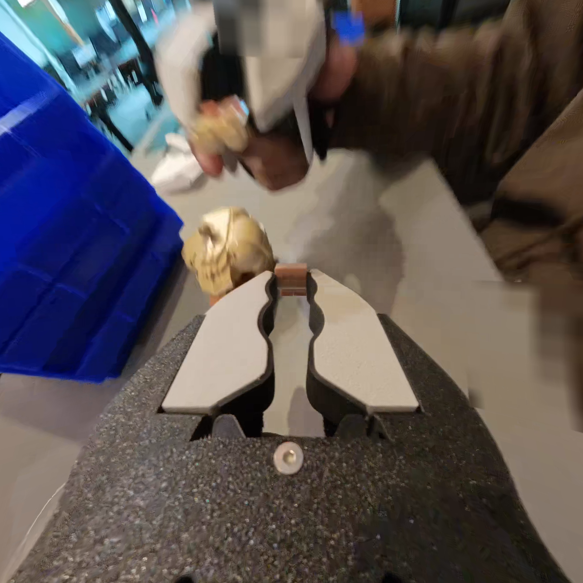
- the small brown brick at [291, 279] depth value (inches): 5.2
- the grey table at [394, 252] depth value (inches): 8.9
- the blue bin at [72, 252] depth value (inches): 7.9
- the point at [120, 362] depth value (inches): 9.9
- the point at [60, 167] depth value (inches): 7.7
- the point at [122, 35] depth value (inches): 134.8
